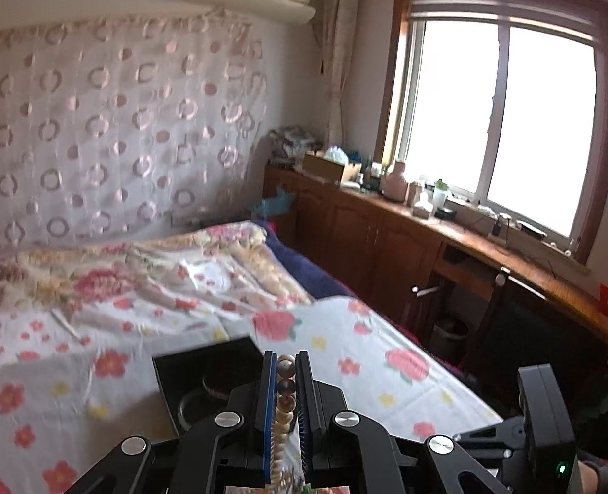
> the depth at the spot at <375, 186>? Use a full sentence.
Measured from the camera, the spot at <375, 186> is 194 centimeters away.
> Work out how far the spot at <333, 196> is from the spot at <375, 186>. Use a full sentence.
Measured point to point, the spot at <333, 196> and the spot at <375, 186> are 32 centimeters apart.
> Which is closer to the camera if you compare the spot at <256, 270> and the spot at <143, 64>? Use a full sentence.
The spot at <256, 270> and the spot at <143, 64> differ in depth, and the closer of them is the spot at <256, 270>.
> Of the two, the spot at <333, 196> and the spot at <66, 305>, which is closest to the camera? Use a full sentence.
The nearer to the camera, of the spot at <333, 196> and the spot at <66, 305>, is the spot at <66, 305>.
> Depth to the spot at <294, 178>, please. Use a full sentence.
The spot at <294, 178> appears at a camera distance of 211 centimeters.
> Determine the distance from the spot at <66, 305> to the spot at <143, 64>. Use a full sentence.
Between the spot at <66, 305> and the spot at <143, 64>, the distance is 155 centimeters.
